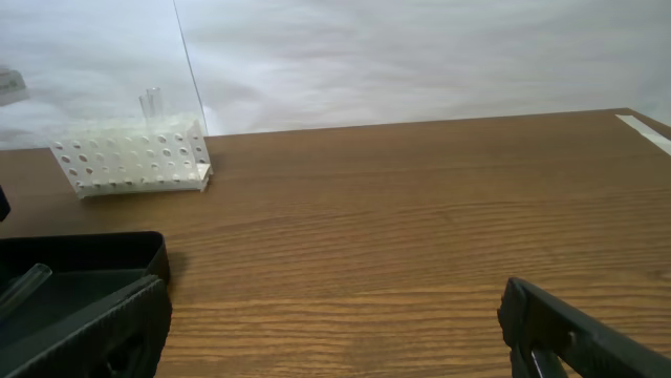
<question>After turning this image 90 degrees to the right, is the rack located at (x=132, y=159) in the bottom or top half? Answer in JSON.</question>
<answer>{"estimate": "top"}</answer>
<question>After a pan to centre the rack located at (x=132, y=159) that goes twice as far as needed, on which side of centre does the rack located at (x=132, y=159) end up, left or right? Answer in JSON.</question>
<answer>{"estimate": "right"}</answer>
